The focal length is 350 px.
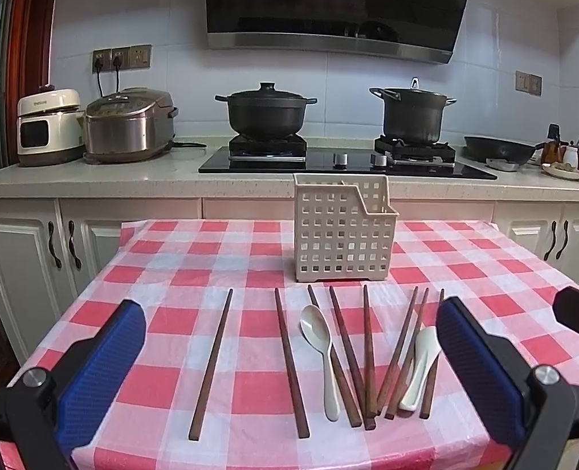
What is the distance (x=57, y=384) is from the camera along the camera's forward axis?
0.069 metres

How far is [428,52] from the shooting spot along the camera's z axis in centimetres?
110.2

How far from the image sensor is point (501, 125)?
4.319 feet

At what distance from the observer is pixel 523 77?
1238mm

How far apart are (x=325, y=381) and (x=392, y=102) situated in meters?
0.884

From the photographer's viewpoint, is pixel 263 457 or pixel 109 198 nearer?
pixel 263 457

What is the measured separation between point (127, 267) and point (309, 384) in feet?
1.207

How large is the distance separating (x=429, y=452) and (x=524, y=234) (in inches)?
33.97

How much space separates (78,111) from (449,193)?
1142 millimetres

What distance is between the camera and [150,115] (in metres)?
0.920

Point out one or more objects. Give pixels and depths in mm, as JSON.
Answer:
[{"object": "table", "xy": [157, 261], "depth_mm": 567}, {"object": "upright slotted basket", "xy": [342, 228], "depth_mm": 487}]

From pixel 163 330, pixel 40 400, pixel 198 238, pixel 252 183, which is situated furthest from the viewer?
pixel 252 183

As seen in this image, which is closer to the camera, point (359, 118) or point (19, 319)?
point (19, 319)

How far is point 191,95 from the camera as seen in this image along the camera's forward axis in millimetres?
1211

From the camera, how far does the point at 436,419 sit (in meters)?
0.267

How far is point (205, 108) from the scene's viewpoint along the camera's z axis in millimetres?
1232

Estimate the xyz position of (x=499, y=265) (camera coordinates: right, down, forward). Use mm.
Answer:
(383, 63, 562)

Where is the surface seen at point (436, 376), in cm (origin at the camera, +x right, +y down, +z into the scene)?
(14.9, 14.9, 32.0)
